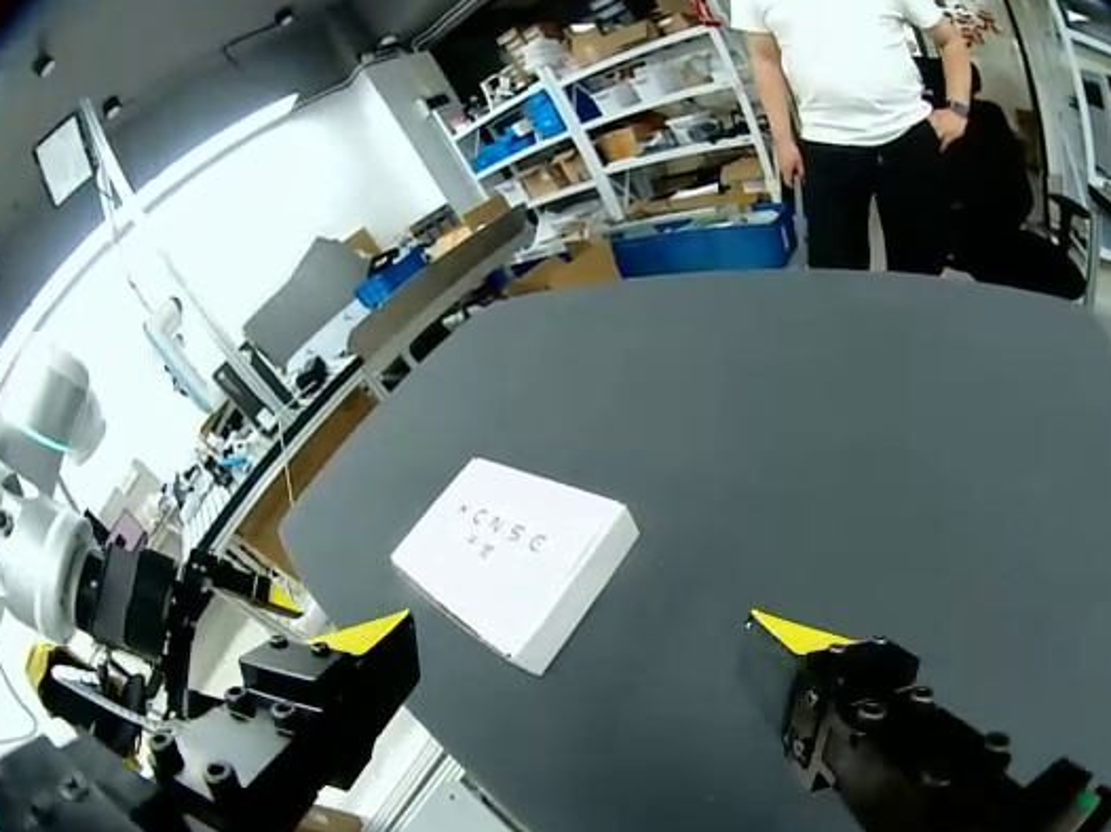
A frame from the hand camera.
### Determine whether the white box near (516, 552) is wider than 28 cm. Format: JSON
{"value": false}

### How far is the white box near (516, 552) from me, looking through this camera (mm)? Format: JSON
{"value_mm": 333}

